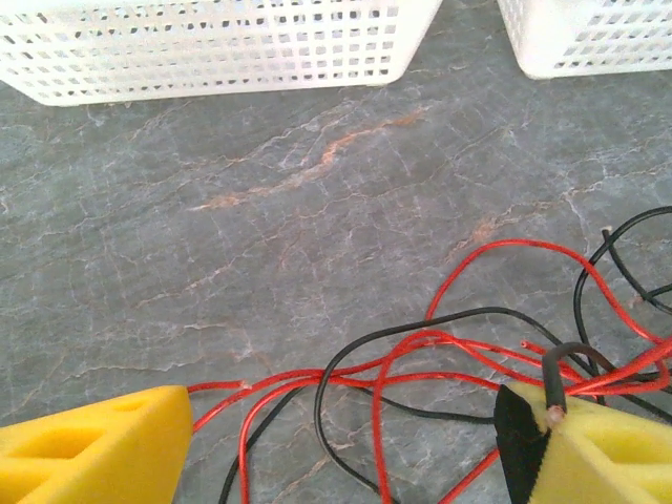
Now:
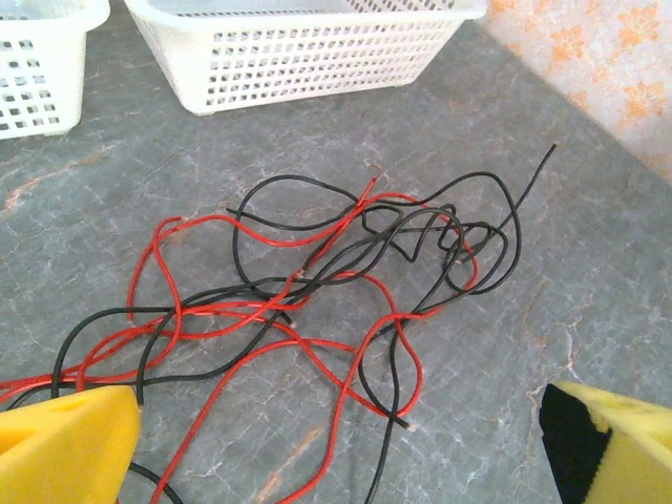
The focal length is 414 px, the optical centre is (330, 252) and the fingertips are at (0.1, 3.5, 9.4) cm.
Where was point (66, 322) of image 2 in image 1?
[356, 305]
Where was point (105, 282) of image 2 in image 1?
[398, 271]
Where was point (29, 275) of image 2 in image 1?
[332, 242]
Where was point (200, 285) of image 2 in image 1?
[498, 304]
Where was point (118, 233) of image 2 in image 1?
[420, 216]
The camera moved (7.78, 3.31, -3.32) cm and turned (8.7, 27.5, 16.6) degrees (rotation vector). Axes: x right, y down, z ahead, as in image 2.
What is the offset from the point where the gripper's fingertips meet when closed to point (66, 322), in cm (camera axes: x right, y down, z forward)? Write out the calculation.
In image 1: (356, 305)
Lens distortion: small
Corrected for the turn = (356, 305) rotated by (-8.7, -27.5, -16.6) degrees = (173, 399)
Parallax in x = 173 - 66 = 107 px
Pixels from centre = 173 - 330 = -157 px
Depth = (focal length × move right - pixels from centre × move ahead) / parallax = (414 × 7.78 - (-157) × (-3.32)) / 107 = (3220.92 - 521.24) / 107 = 2699.68 / 107 = 25.2 cm
Right of the camera ≈ -16.3 cm
Down from the camera ≈ 4.3 cm
From the fingertips = (right, down, depth) - fingertips = (-16.3, 4.3, 25.2) - (0.1, 3.5, 9.4) = (-16.4, 0.8, 15.8) cm
Between the fingers? no
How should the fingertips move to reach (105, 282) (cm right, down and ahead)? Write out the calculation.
In image 1: (398, 271)
Lens distortion: small
Corrected for the turn = (398, 271) rotated by (-8.7, -27.5, -16.6) degrees = (209, 346)
Parallax in x = 209 - 105 = 104 px
Pixels from centre = 209 - 330 = -121 px
Depth = (focal length × move right - pixels from centre × move ahead) / parallax = (414 × 7.78 - (-121) × (-3.32)) / 104 = (3220.92 - 401.72) / 104 = 2819.2 / 104 = 27.1 cm
Right of the camera ≈ -14.9 cm
Down from the camera ≈ 2.0 cm
From the fingertips = (right, down, depth) - fingertips = (-14.9, 2.0, 27.1) - (0.1, 3.5, 9.4) = (-15.0, -1.5, 17.7) cm
Between the fingers? no
